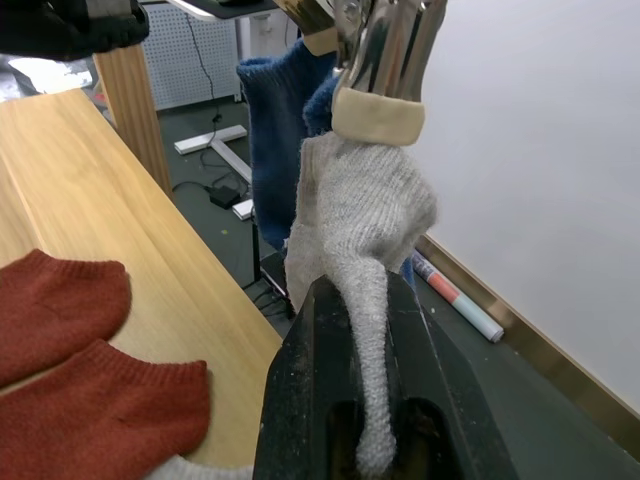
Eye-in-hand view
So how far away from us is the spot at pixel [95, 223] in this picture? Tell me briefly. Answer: Roughly 31.1 centimetres from the viewpoint.
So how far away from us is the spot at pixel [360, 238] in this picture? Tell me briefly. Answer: Roughly 8.1 centimetres from the viewpoint.
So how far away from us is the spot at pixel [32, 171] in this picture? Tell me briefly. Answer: Roughly 35.2 centimetres from the viewpoint.
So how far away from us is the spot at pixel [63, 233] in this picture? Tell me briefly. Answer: Roughly 30.1 centimetres from the viewpoint.
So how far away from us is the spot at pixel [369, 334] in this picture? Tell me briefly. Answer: Roughly 6.6 centimetres from the viewpoint.
